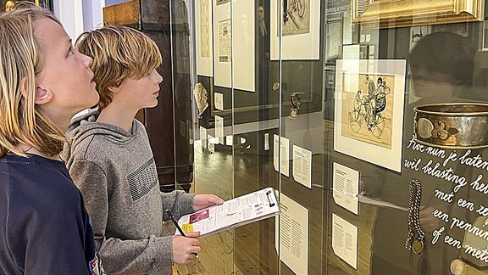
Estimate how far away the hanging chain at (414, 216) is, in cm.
152.9
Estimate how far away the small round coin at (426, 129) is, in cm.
131.7
